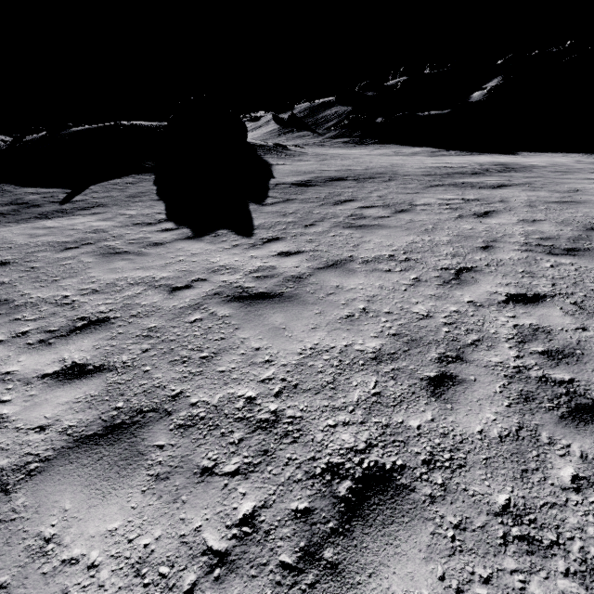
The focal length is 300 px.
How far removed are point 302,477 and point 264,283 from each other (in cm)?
328

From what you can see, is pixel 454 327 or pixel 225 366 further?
pixel 454 327

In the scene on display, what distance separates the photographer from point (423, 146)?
43.0 m

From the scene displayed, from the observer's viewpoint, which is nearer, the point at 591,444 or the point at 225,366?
the point at 591,444

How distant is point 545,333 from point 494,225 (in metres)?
4.41

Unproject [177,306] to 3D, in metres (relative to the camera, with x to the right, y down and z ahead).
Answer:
(-1.82, 0.15, 4.53)

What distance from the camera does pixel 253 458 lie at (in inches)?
94.9

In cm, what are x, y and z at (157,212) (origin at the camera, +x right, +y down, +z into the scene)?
(-478, -290, 1016)

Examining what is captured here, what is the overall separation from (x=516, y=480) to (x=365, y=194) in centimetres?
992

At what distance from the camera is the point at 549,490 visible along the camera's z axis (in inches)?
81.7

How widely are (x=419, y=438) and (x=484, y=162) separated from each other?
24117mm

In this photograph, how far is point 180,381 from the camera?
320 centimetres

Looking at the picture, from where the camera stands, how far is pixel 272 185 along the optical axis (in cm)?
1283

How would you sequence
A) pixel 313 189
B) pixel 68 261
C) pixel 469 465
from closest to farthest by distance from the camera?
pixel 469 465, pixel 68 261, pixel 313 189

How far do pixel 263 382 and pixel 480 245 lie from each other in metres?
5.33

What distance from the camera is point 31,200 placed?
474 inches

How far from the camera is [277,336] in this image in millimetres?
3801

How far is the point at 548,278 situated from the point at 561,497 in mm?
3735

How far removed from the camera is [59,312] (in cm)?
453

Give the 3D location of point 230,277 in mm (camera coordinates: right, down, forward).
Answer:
(-1201, -361, 5375)

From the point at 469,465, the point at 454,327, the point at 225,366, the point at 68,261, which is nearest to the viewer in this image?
the point at 469,465

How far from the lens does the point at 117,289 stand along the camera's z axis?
5.16m

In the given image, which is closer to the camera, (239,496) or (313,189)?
(239,496)
